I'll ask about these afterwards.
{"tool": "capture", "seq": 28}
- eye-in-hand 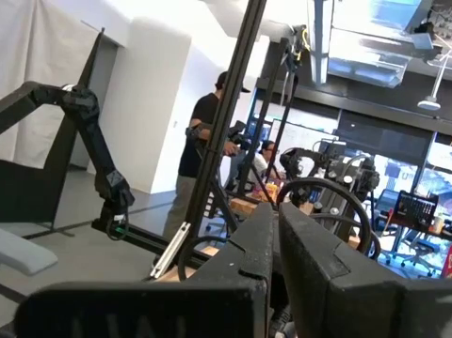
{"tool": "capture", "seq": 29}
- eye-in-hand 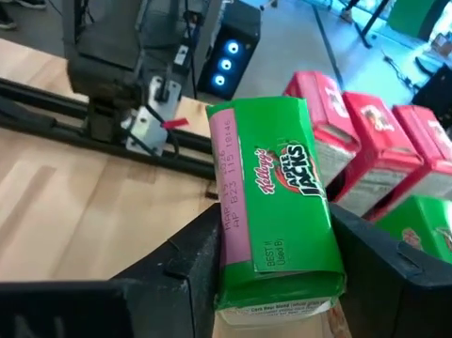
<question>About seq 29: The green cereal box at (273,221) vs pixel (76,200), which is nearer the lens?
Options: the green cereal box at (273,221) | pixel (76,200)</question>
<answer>the green cereal box at (273,221)</answer>
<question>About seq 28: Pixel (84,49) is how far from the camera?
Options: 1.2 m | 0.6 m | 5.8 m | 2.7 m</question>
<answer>2.7 m</answer>
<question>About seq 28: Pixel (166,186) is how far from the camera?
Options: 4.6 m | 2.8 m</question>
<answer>4.6 m</answer>
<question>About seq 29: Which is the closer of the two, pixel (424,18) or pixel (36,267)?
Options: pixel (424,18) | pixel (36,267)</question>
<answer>pixel (36,267)</answer>
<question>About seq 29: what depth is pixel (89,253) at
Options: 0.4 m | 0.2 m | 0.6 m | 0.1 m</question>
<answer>0.4 m</answer>
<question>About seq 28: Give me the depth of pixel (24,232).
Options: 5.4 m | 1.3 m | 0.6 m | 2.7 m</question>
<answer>2.7 m</answer>
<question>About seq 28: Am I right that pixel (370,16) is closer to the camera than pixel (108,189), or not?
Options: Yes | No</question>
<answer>No</answer>
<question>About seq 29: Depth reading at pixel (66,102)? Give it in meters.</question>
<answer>0.5 m</answer>
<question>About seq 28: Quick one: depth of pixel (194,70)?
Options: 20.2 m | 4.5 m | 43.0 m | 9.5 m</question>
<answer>4.5 m</answer>
